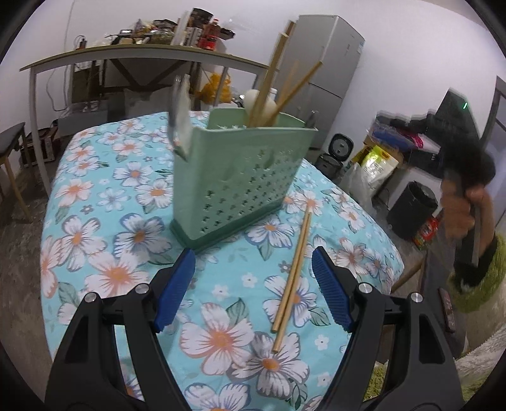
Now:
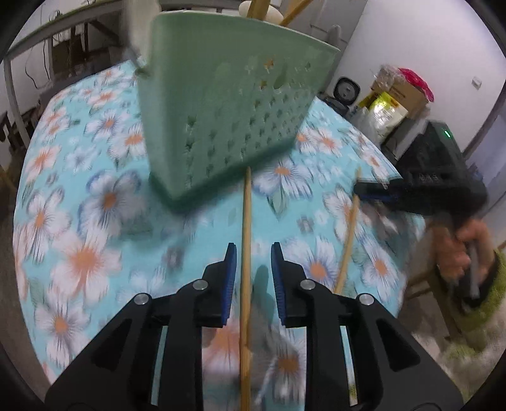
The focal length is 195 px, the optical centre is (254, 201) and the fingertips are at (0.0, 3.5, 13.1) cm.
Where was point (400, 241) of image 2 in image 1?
[371, 280]
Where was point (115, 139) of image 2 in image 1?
[142, 189]
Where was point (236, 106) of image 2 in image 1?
[238, 182]
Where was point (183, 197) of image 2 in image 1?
[198, 241]
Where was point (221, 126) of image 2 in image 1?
[227, 196]
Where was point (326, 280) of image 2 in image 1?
[299, 305]
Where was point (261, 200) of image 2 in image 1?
[252, 247]
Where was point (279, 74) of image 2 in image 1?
[268, 158]
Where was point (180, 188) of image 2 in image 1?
[196, 235]
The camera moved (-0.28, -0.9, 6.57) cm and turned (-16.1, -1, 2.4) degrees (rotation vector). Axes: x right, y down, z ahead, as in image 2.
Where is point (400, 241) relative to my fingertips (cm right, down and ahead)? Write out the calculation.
Match in image 1: (371, 280)
Lens distortion: too large to triangulate
Depth ≈ 20.0 cm
Right of the camera ≈ 19.5 cm
Down from the camera ≈ 5.4 cm
Offset = (right, down, depth) − fingertips = (19.5, 5.4, 20.0) − (0.0, 3.5, 13.1) = (19.5, 1.9, 6.9) cm
Between the fingers? no
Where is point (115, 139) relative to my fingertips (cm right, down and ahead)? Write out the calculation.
Match in image 1: (142, 189)
Lens distortion: too large to triangulate
Depth ≈ 17.4 cm
Right of the camera ≈ -16.0 cm
Down from the camera ≈ -7.1 cm
Offset = (right, down, depth) − fingertips = (-16.0, -7.1, 17.4) − (0.0, 3.5, 13.1) = (-16.0, -10.6, 4.3) cm
Between the fingers? no
